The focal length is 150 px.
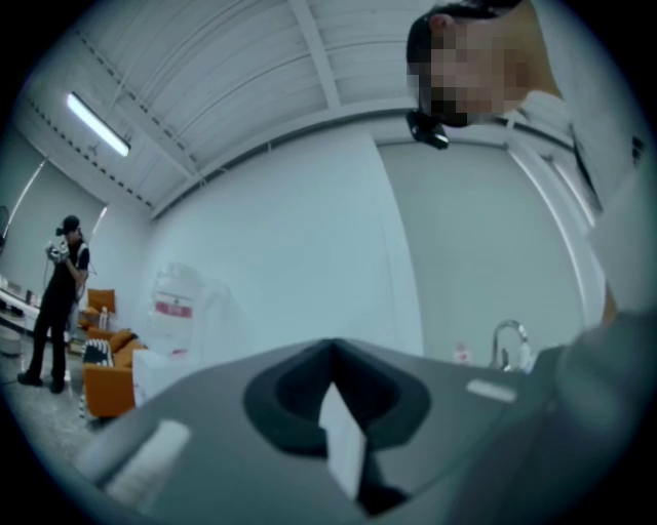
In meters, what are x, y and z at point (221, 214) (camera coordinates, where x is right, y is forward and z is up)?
(-0.907, 1.100, 0.397)

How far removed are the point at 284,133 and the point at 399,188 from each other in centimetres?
117.4

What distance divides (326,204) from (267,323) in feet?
2.17

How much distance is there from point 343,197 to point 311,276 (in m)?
0.46

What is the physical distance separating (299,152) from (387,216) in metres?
1.00

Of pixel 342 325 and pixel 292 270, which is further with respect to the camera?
pixel 292 270

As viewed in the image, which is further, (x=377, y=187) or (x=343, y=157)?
(x=343, y=157)

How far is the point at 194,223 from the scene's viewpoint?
123.9cm

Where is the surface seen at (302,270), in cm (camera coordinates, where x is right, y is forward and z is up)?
(-12.6, 68.7, -3.5)

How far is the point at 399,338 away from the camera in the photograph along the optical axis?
0.48 m

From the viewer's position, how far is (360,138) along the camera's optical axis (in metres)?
0.99

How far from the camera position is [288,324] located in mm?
606

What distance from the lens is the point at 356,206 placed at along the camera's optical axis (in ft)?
2.43

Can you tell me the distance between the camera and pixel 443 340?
1.810ft

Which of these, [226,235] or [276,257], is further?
[226,235]

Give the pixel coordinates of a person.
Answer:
(56, 297)

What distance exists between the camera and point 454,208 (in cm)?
76.7

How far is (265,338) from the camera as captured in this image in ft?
2.00
